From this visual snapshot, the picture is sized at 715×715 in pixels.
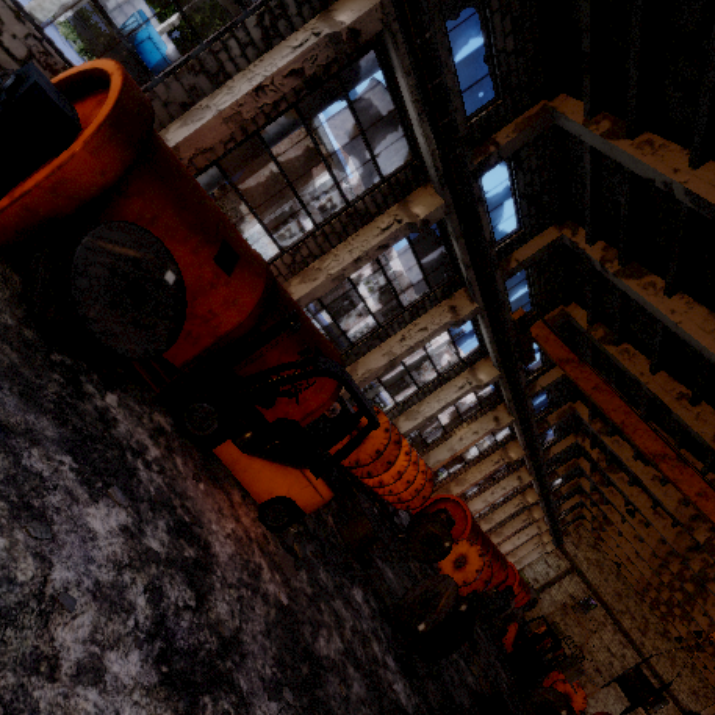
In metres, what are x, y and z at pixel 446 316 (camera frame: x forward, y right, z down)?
(16.63, 2.99, -1.28)

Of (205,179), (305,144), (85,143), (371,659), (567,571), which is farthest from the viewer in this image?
(567,571)

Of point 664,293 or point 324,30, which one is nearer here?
point 324,30

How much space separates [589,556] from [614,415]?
122ft

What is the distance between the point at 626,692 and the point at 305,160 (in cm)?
3410

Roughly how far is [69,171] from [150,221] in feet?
3.61

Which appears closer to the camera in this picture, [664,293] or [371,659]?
[371,659]

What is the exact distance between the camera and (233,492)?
24.4 ft

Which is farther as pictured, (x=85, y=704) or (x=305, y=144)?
(x=305, y=144)

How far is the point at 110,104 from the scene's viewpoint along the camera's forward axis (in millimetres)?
6046

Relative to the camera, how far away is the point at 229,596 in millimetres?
5441

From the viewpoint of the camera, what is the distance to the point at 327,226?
521 inches

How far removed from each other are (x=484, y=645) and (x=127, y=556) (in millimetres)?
17026

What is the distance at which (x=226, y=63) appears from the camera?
32.9 feet

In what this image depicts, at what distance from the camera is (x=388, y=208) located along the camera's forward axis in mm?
13670

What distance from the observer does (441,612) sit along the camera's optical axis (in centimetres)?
942

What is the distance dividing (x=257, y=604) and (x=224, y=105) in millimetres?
8579

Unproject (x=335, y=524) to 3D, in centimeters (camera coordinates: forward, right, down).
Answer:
(1079, -47, 372)

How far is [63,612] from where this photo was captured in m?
3.66

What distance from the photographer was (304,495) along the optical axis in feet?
24.5

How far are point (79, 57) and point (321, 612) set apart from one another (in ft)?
82.6

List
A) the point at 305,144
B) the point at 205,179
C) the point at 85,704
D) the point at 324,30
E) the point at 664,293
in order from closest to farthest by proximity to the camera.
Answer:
the point at 85,704
the point at 324,30
the point at 205,179
the point at 664,293
the point at 305,144

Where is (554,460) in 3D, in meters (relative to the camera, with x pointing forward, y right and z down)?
(35.70, 14.64, 7.71)
